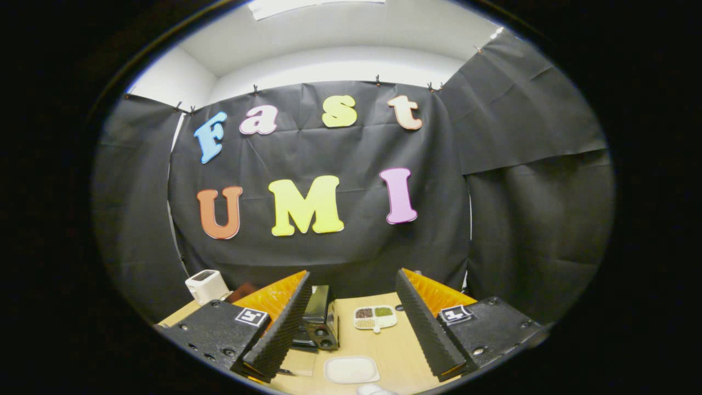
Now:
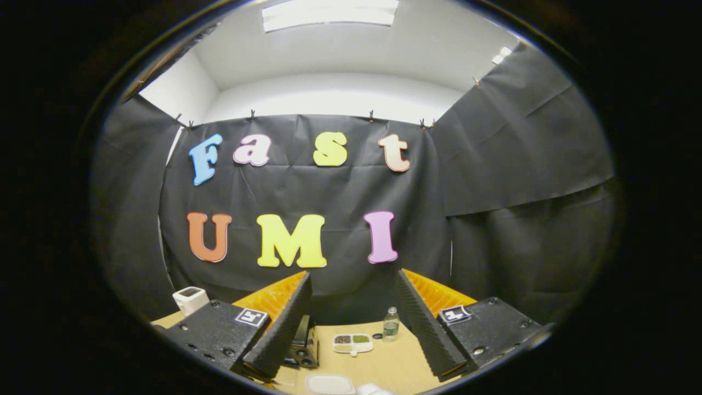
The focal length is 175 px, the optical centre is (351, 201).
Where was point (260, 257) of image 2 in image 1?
[274, 226]
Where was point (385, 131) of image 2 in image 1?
[394, 93]
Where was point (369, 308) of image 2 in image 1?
[391, 275]
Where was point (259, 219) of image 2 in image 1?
[270, 186]
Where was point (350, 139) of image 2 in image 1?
[359, 100]
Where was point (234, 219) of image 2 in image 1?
[245, 189]
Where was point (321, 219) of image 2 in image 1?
[335, 180]
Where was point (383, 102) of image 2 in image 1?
[388, 69]
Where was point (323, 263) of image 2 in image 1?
[341, 227]
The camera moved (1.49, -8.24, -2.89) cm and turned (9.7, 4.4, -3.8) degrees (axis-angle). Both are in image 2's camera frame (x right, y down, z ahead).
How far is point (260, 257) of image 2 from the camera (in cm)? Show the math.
In image 1: (274, 226)
Lens distortion: too large to triangulate
Estimated depth ≈ 73.9 cm
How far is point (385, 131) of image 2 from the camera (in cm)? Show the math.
In image 1: (394, 93)
Lens distortion: too large to triangulate
Estimated depth ≈ 107.8 cm
